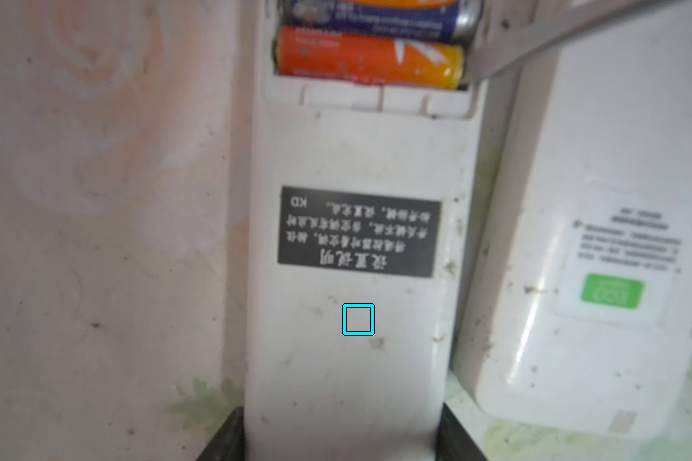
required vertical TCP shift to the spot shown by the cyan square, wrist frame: up by 4.1 centimetres
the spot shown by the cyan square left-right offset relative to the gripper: right by 0.5 centimetres
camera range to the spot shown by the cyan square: 7.4 centimetres
